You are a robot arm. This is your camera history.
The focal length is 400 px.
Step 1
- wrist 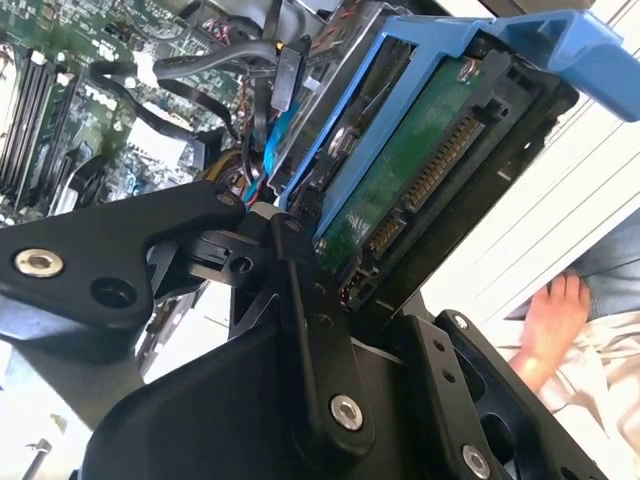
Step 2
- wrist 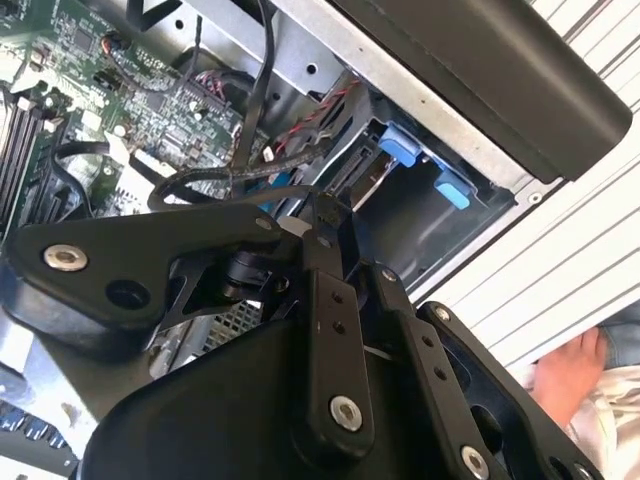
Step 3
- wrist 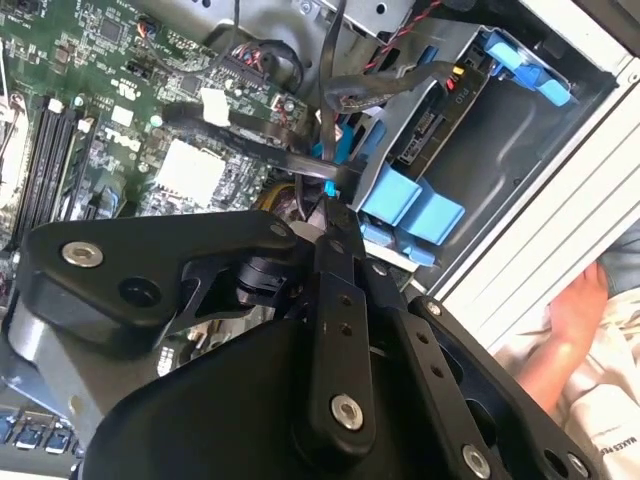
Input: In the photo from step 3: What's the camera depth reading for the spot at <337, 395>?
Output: 6.6cm or so.
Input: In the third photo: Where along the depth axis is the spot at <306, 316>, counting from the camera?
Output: The depth is 9.4cm.
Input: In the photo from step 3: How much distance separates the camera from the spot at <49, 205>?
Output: Estimated at 30.6cm.
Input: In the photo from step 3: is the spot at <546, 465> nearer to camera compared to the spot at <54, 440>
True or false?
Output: True.
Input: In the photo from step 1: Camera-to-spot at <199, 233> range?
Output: Its depth is about 9.9cm.
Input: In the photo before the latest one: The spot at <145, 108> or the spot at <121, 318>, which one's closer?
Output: The spot at <121, 318> is nearer.
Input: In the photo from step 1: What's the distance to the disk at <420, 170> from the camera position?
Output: Estimated at 9.6cm.
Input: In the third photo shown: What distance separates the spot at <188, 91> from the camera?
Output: Depth: 29.2cm.
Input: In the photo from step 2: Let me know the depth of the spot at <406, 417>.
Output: Estimated at 7.8cm.
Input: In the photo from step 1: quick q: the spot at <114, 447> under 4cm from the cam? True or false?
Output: False.
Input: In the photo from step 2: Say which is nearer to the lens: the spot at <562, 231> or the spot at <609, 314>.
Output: Going with the spot at <562, 231>.
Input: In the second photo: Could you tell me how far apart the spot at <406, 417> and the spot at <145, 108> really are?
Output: Around 29.7cm.
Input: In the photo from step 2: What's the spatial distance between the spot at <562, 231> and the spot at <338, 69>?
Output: Best guess: 27.5cm.
